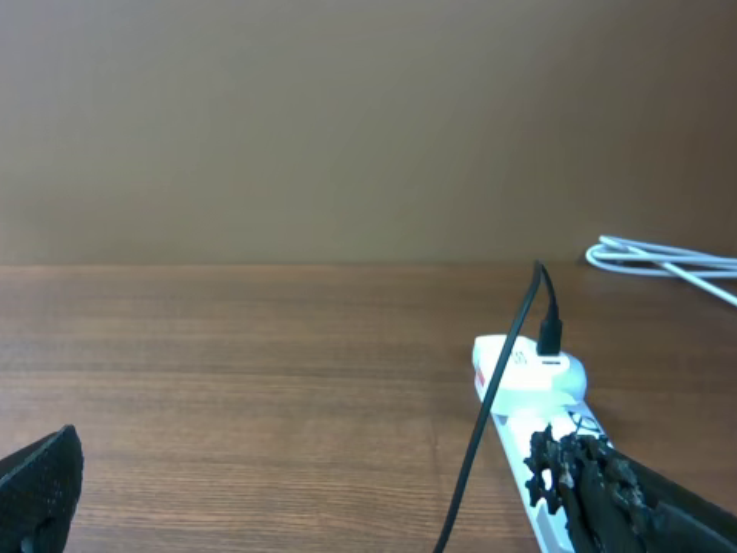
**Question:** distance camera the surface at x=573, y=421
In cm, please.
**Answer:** That's 34.4 cm.

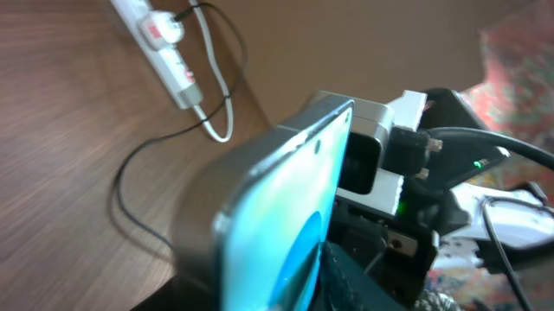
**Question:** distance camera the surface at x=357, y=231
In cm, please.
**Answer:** That's 14.4 cm.

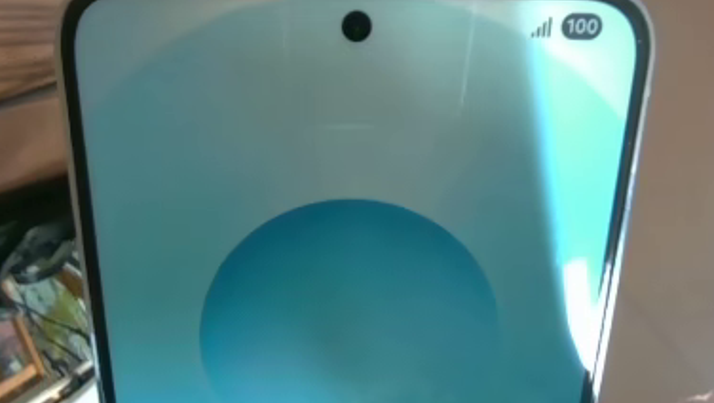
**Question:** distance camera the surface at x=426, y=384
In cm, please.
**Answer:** That's 8.2 cm.

